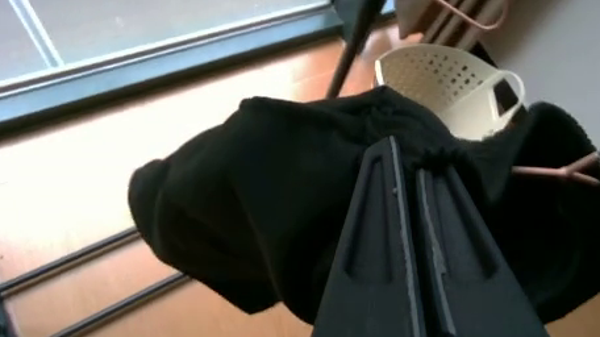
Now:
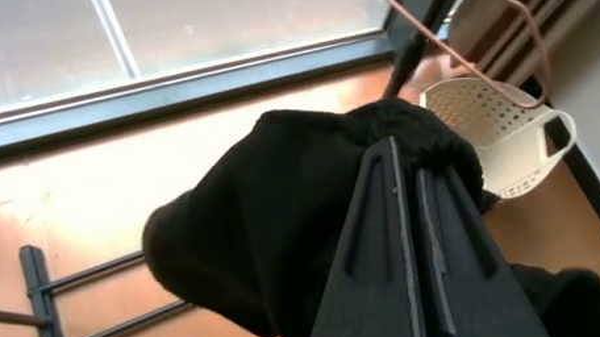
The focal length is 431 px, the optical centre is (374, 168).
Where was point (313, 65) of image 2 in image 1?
[262, 42]
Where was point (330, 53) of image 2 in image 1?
[279, 29]
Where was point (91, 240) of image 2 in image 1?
[39, 237]
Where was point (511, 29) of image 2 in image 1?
[452, 1]
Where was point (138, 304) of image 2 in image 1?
[100, 299]
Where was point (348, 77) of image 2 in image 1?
[298, 52]
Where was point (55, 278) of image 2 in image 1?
[3, 280]
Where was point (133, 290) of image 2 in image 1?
[93, 285]
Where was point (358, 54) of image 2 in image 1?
[307, 29]
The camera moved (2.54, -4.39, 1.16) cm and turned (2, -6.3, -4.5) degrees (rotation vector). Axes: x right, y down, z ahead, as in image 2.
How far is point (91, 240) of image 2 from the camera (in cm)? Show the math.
Match in image 1: (39, 237)
Lens distortion: too large to triangulate
Depth by eye ~ 120.9 cm
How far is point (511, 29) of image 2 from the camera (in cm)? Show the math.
Match in image 1: (452, 1)
Lens distortion: small
Corrected for the turn = (452, 1) rotated by (-2, 6.3, 4.5) degrees = (513, 22)
Shift in y = 22 - 29 = -7 px, too small to triangulate
Depth by eye ~ 144.4 cm
